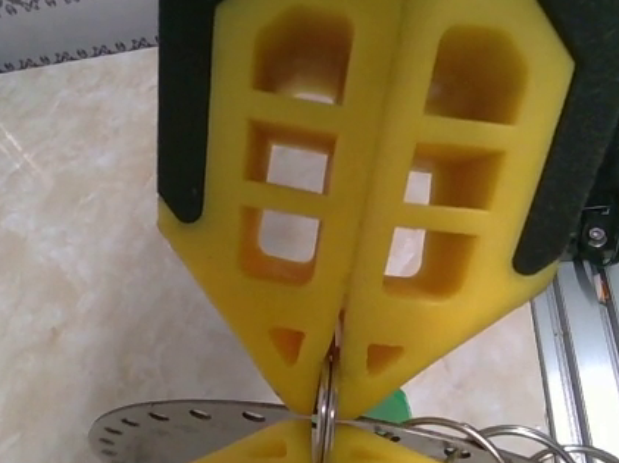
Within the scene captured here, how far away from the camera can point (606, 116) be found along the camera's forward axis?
0.068 m

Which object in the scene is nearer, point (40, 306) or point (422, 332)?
point (422, 332)

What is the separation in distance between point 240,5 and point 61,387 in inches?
16.68

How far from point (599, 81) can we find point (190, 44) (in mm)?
48

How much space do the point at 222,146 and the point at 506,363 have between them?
0.325 m

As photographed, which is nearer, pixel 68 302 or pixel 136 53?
pixel 68 302

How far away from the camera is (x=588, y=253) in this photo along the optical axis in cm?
37.5

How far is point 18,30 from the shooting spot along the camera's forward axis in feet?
2.557

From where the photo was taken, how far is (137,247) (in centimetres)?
49.4

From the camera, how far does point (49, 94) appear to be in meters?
0.686

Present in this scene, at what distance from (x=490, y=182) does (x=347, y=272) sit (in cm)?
2.2

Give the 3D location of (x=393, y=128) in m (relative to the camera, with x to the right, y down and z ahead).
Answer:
(0.010, -0.012, 0.069)

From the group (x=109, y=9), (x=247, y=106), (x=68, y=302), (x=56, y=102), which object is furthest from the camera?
(x=109, y=9)

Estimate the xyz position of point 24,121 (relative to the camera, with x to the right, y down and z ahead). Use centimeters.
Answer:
(-32.6, -12.6, 66.3)

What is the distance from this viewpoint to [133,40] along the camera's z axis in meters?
0.773

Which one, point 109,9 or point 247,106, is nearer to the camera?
point 247,106

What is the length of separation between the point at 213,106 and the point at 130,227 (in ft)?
1.530

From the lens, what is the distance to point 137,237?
50.2 centimetres

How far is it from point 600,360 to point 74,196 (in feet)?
1.538

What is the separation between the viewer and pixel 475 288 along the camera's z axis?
0.077 meters

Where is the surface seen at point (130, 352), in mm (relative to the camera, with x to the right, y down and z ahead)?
(-134, 90, 429)

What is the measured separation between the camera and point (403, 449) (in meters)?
0.080

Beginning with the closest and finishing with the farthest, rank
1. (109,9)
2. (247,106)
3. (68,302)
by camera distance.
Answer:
(247,106) → (68,302) → (109,9)
